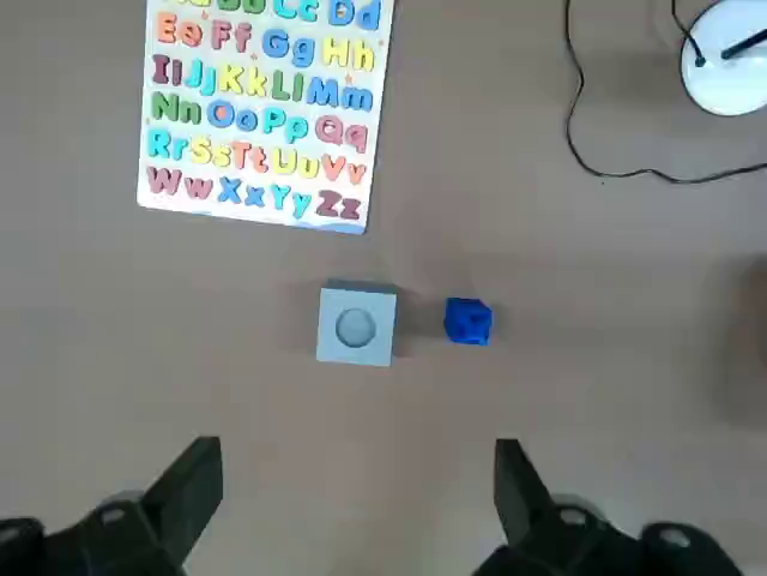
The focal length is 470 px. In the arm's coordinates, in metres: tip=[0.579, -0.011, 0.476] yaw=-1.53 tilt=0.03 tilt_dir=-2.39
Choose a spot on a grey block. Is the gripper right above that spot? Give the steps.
Grey block: at (356, 324)
Where the gripper would land: (377, 278)
Offset right in the image ≈ -0.025 m
Offset up in the image ≈ -0.048 m
Image right, in the arm's axes = (cos(yaw), sin(yaw)) = (cos(-1.53), sin(-1.53)) = (0.041, -0.999)
Image up, in the arm's axes = (-sin(yaw), cos(yaw)) = (0.999, 0.041)
Move = offset right · image right + offset up · image up = -0.025 · (0.041, -0.999) + (-0.048) · (0.999, 0.041) = (-0.049, 0.023) m
Goal = tip + move = (0.579, -0.011) + (-0.049, 0.023) = (0.530, 0.012) m
Length of the move = √((-0.049)² + 0.023²) = 0.054 m
Lined up (within 0.02 m)? 0.054 ≥ 0.02, so no
